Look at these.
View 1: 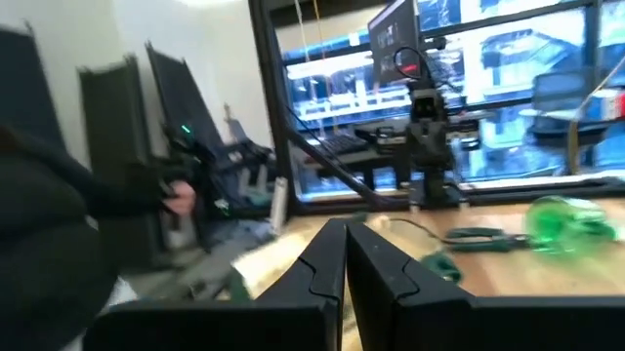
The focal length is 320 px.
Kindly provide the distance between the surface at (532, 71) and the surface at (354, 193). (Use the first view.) 3.27 m
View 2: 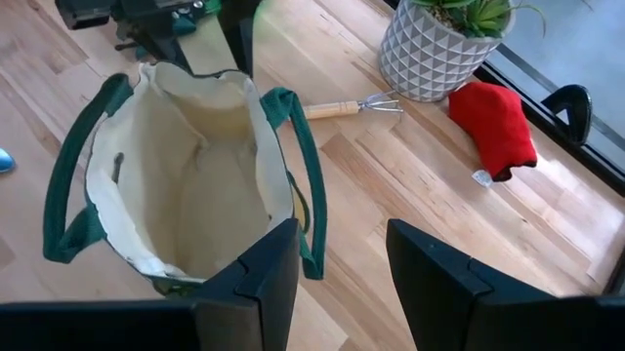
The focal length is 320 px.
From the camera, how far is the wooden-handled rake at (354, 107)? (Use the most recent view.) 0.42 m
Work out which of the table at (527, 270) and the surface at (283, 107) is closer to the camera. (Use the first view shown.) The table at (527, 270)
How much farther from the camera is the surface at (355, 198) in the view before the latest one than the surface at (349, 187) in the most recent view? 0.45 m
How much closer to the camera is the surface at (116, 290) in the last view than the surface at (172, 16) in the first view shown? 2.53 m
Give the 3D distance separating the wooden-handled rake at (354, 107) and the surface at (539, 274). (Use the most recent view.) 0.32 m
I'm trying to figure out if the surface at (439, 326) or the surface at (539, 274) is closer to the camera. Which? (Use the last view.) The surface at (439, 326)
